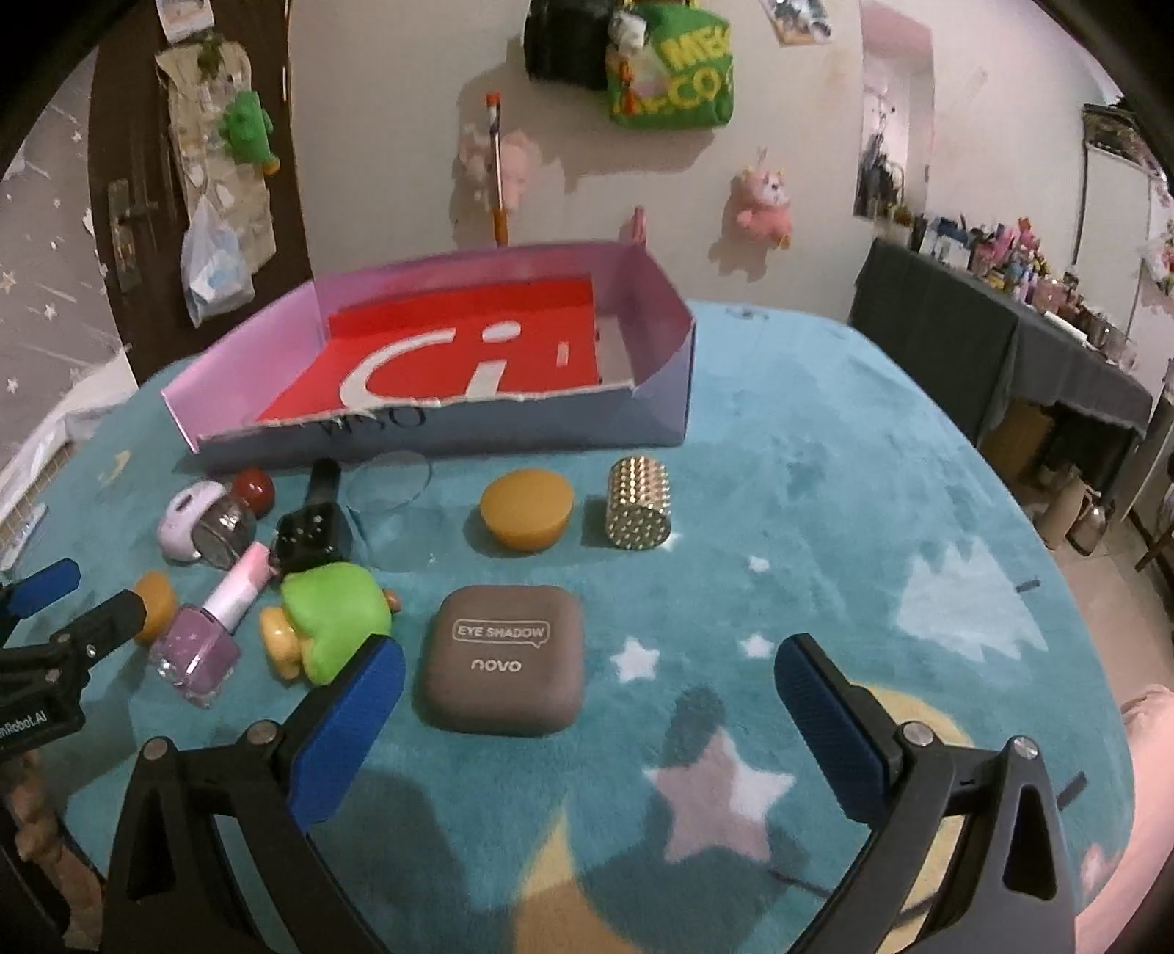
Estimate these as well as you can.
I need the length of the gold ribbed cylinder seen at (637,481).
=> approximately 0.037 meters
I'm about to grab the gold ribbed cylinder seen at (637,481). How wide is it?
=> approximately 0.023 meters
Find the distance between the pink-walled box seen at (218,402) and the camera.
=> approximately 0.230 meters
